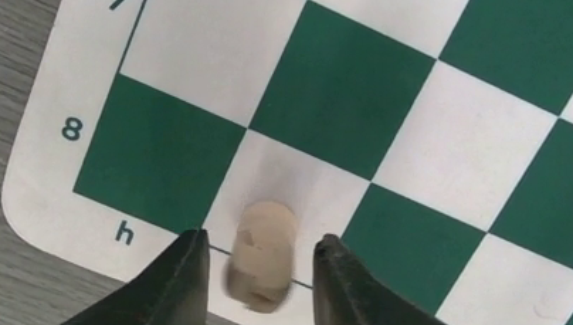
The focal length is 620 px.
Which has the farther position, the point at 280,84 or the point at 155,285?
the point at 280,84

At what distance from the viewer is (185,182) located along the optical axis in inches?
6.68

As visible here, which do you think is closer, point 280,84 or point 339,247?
point 339,247

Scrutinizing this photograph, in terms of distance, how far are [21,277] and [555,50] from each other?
162 millimetres

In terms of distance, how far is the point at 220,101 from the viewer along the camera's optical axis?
0.16m

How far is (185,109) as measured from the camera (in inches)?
6.43

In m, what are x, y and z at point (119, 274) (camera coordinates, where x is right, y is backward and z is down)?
(-0.049, -0.178, 0.033)

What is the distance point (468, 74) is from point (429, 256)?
5.3 cm

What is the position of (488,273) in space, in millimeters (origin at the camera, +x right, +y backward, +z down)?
(59, -179, 32)

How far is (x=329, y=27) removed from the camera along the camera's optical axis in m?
0.16

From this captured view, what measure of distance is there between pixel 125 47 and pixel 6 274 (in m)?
0.08

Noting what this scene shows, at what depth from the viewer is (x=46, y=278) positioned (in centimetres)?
18.0

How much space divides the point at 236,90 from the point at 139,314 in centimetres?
8.2

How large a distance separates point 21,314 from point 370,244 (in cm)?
10.8

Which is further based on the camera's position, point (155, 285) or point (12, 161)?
point (12, 161)

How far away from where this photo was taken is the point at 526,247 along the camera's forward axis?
0.18m

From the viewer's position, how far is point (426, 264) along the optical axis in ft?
0.58

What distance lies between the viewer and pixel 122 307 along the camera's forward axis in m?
0.09

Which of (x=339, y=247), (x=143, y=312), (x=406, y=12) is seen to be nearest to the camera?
(x=143, y=312)

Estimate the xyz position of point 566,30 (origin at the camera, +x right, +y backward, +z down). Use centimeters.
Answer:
(7.1, -15.8, -3.3)

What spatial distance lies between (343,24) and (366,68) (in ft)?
0.04

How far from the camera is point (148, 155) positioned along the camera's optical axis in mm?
167

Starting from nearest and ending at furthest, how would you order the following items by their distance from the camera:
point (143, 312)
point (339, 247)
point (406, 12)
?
point (143, 312), point (339, 247), point (406, 12)
